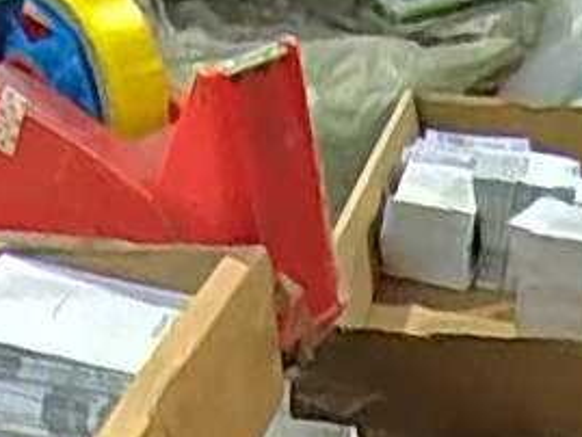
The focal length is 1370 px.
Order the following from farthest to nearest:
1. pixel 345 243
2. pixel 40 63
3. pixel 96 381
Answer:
pixel 345 243 → pixel 40 63 → pixel 96 381

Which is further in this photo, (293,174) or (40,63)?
(40,63)

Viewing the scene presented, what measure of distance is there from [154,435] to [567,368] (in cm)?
33.2

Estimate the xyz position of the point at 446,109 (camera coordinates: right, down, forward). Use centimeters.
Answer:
(11.1, -7.8, 97.1)

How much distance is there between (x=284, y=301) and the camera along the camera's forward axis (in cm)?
44.9

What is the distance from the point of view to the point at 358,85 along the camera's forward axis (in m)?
1.347

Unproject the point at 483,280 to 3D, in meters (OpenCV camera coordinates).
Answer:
(0.117, 0.038, 0.831)

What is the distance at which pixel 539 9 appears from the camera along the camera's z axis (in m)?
1.355

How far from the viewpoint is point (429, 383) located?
665 millimetres

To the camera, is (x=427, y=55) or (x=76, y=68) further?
(x=427, y=55)

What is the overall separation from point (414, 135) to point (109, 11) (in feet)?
1.562

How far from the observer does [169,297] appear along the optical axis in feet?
1.422

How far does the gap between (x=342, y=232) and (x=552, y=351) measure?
203 mm

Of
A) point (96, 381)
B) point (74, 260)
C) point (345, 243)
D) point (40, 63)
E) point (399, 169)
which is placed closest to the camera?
point (96, 381)

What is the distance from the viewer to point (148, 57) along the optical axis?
0.478 meters

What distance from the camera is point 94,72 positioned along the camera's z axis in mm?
484

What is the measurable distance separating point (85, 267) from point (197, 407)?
0.084 m

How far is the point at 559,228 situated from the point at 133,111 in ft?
1.083

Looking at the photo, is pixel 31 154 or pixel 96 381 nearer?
pixel 96 381

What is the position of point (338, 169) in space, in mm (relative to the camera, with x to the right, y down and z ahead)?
(48, -49, 1364)

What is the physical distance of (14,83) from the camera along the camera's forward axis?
1.597ft

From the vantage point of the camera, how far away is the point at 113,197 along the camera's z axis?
466mm

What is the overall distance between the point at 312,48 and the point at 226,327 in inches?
39.35
